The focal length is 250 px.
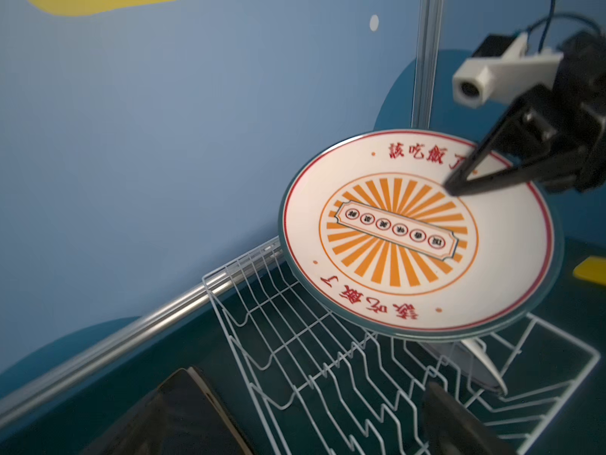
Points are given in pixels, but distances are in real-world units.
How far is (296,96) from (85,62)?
0.33 m

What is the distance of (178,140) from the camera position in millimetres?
424

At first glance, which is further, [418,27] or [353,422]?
[418,27]

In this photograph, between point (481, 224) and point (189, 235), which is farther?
point (189, 235)

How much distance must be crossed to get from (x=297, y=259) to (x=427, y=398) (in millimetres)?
122

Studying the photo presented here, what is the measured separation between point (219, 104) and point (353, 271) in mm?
382

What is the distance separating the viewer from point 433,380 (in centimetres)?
37.0

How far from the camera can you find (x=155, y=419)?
0.223 feet

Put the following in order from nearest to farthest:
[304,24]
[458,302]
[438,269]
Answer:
[458,302] → [438,269] → [304,24]

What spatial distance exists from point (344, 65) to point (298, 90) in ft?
0.41

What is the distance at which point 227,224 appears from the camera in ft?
1.74

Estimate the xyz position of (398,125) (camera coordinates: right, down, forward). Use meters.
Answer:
(0.257, -0.252, 0.732)

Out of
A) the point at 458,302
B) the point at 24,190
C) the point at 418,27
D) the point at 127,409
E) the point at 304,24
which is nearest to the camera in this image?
the point at 458,302

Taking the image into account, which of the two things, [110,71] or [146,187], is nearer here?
[110,71]

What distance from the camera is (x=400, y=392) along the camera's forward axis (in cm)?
35.6

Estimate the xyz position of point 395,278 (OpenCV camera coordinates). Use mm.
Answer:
(67, 36, 187)

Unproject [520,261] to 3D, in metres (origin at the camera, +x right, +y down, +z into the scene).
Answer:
(0.146, 0.022, 0.178)

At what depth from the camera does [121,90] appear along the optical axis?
1.189ft

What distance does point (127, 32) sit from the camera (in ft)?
1.14

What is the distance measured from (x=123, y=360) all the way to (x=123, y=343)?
0.08m

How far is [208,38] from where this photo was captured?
1.327 ft

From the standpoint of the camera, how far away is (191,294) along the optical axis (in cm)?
47.6

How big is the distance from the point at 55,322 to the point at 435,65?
3.124 ft
